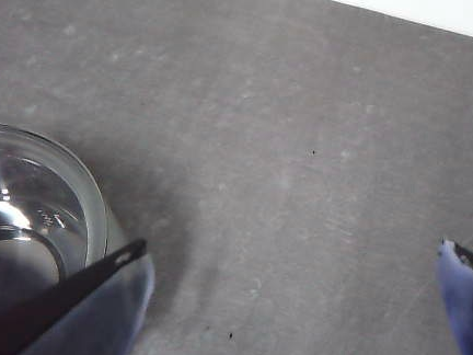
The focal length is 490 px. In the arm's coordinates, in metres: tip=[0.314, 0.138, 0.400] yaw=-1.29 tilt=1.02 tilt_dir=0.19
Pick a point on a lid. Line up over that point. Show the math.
Lid: at (13, 214)
Going straight down, the gripper lands: below the picture
Offset right in the picture: about -0.221 m
Offset up in the picture: about 0.177 m
Picture right, in the arm's axes = (cos(yaw), sin(yaw)) = (cos(-1.29), sin(-1.29)) = (0.277, -0.961)
Picture up, in the arm's axes = (-sin(yaw), cos(yaw)) = (0.961, 0.277)
Move = offset right * picture right + offset up * picture up = -0.221 * (0.277, -0.961) + 0.177 * (0.961, 0.277) = (0.109, 0.261) m
New position = tip + move = (0.314, 0.138) + (0.109, 0.261) = (0.423, 0.399) m
Length of the move = sqrt(0.109^2 + 0.261^2) = 0.283 m
Lined up already (within 0.02 m)? 0.283 >= 0.02, so no
